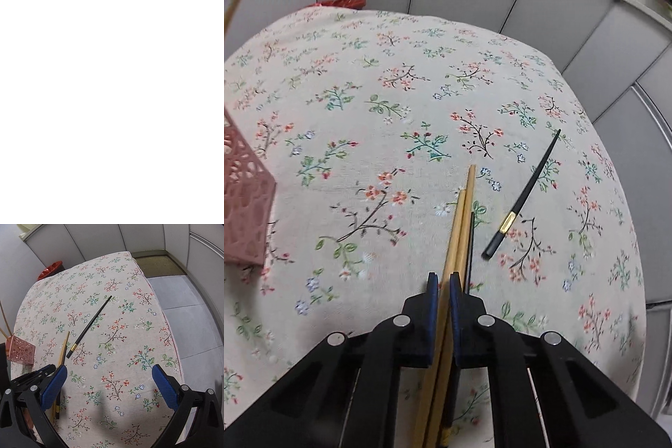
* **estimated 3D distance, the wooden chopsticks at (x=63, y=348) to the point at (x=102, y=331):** 11.2 centimetres.
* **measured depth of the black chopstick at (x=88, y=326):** 25.6 centimetres.
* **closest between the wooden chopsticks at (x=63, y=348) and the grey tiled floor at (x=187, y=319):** The wooden chopsticks.
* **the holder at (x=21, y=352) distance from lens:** 23.5 centimetres.
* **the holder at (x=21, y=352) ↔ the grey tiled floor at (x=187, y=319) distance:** 77.4 centimetres.
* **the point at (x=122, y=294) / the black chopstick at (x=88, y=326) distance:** 12.4 centimetres.
